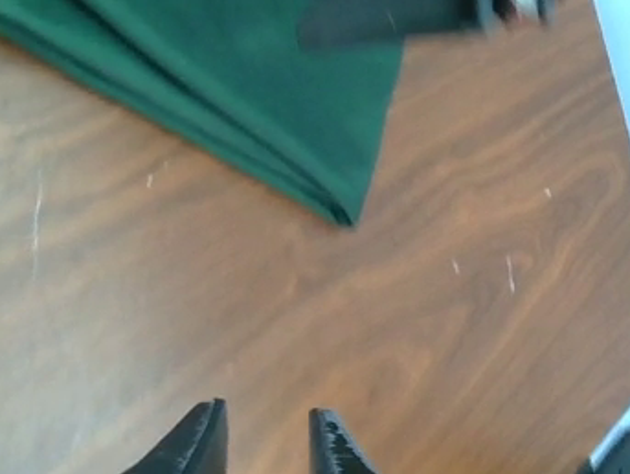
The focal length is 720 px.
1. Please determine how far apart the surface at <239, 377> and the surface at <72, 57> are. Use centimeters. Just the number.
16.9
2. Compute the depth of the surface at <239, 377> in camera coordinates. Use centimeters. Just the number.
36.1
3. the depth at the surface at <72, 79>? Use centimeters. Just the number.
32.2
4. Given the surface at <298, 428> and the surface at <81, 63>, return the one farther from the camera.
surface at <298, 428>
5. Give me the depth of the surface at <72, 57>. Use centimeters. Just the number.
31.1
